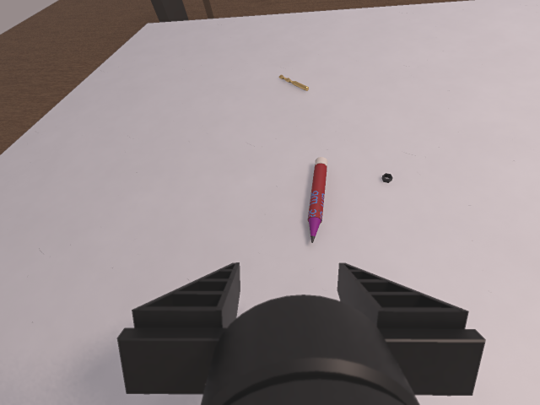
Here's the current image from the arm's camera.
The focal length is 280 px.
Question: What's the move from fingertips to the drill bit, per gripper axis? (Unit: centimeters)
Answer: The TCP reaches the drill bit after a tool-frame translation of 2.9 cm to the right, 14.7 cm up and 35.3 cm forward.

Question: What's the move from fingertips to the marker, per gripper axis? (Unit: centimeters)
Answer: The TCP reaches the marker after a tool-frame translation of 4.0 cm to the right, 0.7 cm up and 15.5 cm forward.

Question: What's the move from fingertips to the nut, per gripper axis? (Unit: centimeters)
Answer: The TCP reaches the nut after a tool-frame translation of 11.9 cm to the right, 2.1 cm up and 17.1 cm forward.

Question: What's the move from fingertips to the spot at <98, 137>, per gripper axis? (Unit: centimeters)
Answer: The TCP reaches the spot at <98, 137> after a tool-frame translation of 29.0 cm to the left, 6.1 cm up and 33.0 cm forward.

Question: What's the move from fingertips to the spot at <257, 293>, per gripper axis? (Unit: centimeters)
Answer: The TCP reaches the spot at <257, 293> after a tool-frame translation of 2.2 cm to the left, 7.1 cm down and 9.4 cm forward.

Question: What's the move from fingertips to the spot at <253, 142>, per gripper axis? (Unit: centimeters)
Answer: The TCP reaches the spot at <253, 142> after a tool-frame translation of 3.4 cm to the left, 5.8 cm up and 26.3 cm forward.

